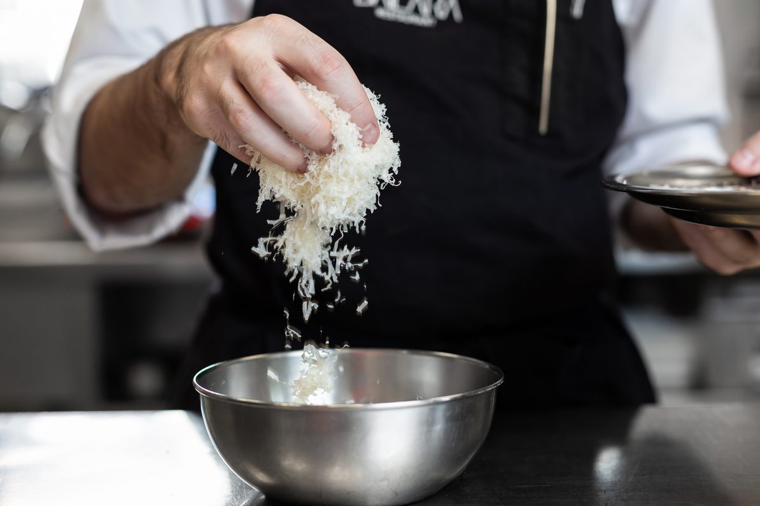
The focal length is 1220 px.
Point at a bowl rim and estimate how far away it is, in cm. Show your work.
Pixel: (356, 404)
Endpoints: (197, 388), (502, 381)
Size in pixels = sqrt((502 - 197)^2 + (388 - 381)^2) = 305 px
True size ≈ 18.5 cm
Depth = focal length * true size / size in pixels = 1220 * 18.5 / 305 = 74.0 cm
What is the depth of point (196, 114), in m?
0.80
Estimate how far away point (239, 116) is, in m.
0.77
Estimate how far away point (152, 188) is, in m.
1.09
